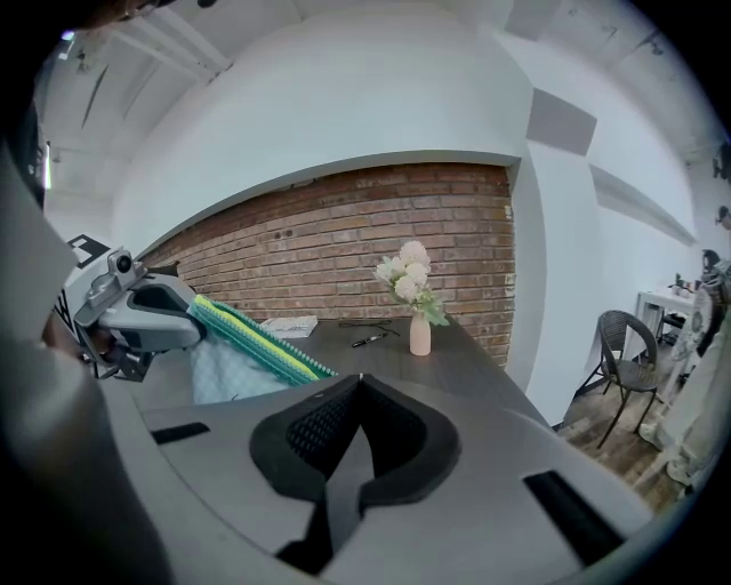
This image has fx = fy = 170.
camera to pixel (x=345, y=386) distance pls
About 0.096 meters

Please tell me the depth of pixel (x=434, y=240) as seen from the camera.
About 0.690 meters

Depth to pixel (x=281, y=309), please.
About 0.866 meters

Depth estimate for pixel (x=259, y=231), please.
About 0.815 meters

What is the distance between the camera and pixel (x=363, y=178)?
About 0.691 meters

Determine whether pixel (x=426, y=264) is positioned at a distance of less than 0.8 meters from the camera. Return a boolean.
True

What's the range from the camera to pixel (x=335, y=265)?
About 0.779 meters

